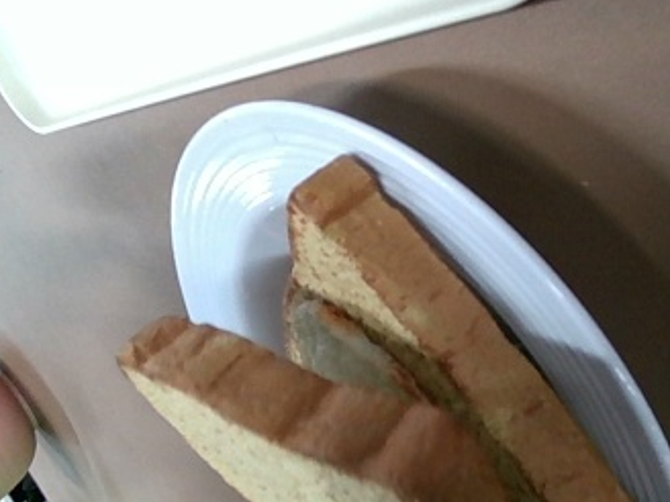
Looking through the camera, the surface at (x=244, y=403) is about 193 mm away.
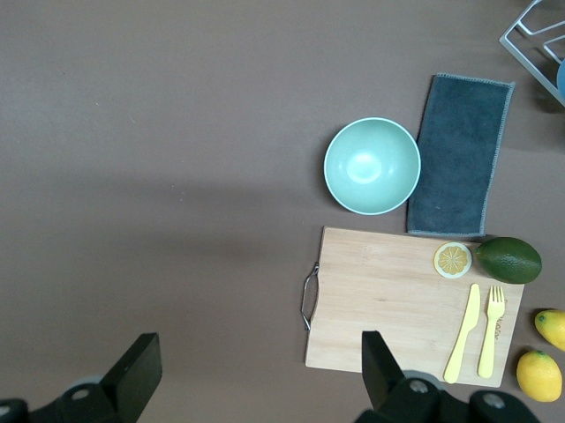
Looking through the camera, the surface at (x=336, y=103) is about 504 mm away.
